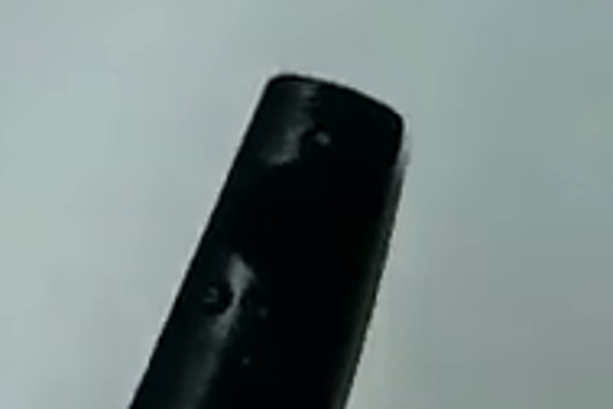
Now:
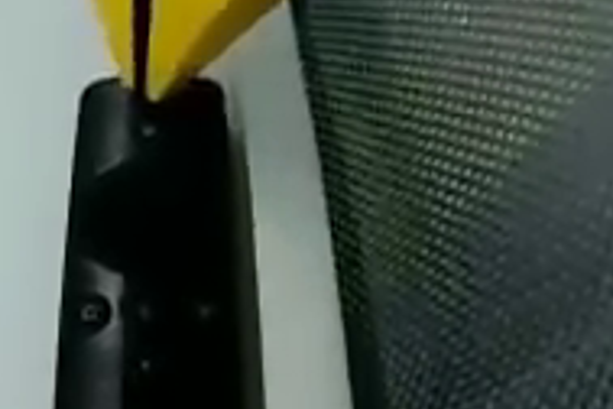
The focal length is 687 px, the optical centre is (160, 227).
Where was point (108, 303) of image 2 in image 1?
moved
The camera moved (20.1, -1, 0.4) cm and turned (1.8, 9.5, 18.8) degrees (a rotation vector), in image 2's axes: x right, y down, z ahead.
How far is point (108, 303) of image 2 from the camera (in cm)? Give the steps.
Same point in image 1: it moved, so can't triangulate
Depth by eye ≈ 13.8 cm
